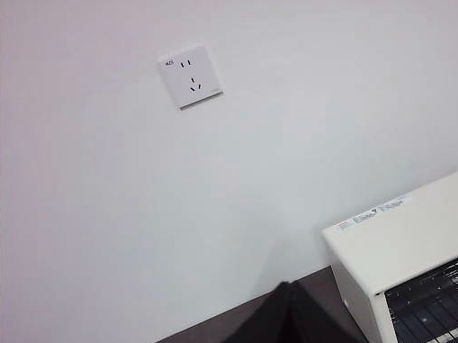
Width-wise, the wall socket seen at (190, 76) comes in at 9.1 cm.
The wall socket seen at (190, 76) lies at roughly 74.3 cm from the camera.
